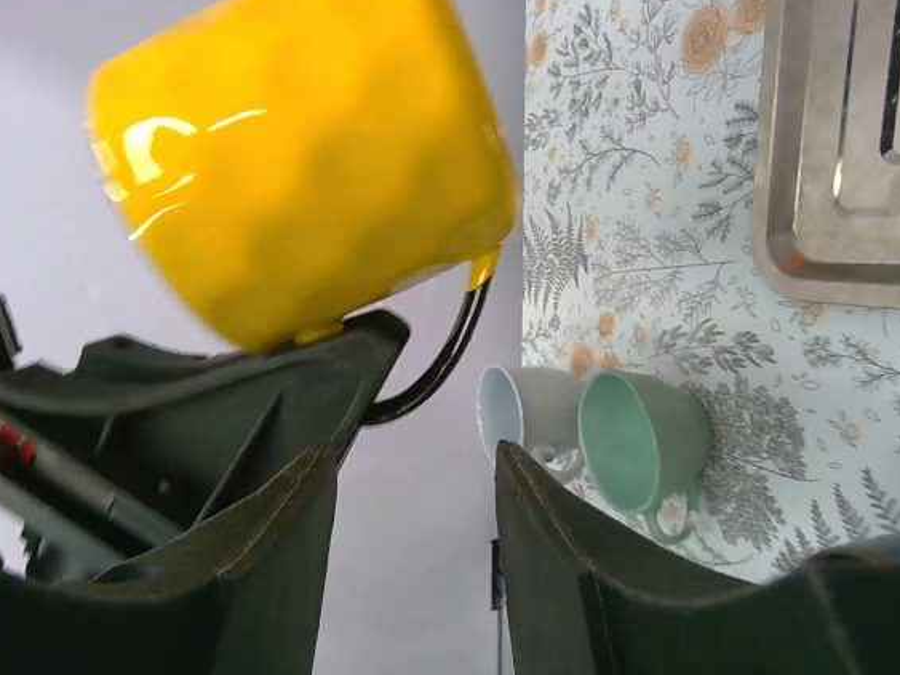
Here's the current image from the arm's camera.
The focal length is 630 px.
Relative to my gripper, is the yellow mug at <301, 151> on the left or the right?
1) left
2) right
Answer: 1) left
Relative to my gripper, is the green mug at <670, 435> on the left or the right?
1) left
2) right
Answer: 2) right
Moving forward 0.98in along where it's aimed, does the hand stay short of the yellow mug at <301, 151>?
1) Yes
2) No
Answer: 1) Yes
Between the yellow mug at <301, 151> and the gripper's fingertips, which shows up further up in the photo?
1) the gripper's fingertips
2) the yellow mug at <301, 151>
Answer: 2) the yellow mug at <301, 151>
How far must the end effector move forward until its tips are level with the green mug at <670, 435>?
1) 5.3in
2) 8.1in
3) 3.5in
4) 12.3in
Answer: 1) 5.3in
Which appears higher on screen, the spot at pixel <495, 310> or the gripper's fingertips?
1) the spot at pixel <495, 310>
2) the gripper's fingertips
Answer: 1) the spot at pixel <495, 310>
